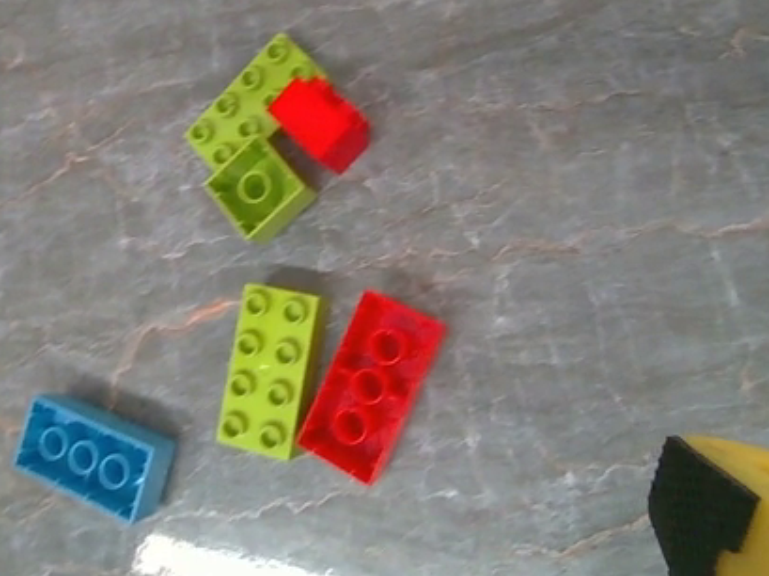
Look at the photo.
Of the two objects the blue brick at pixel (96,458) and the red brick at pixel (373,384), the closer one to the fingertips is the red brick.
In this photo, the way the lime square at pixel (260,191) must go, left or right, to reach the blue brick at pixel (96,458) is left.
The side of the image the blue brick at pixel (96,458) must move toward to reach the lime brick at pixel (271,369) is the right.
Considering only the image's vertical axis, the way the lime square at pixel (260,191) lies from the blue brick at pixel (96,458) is up.
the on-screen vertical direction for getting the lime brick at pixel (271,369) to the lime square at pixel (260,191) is up
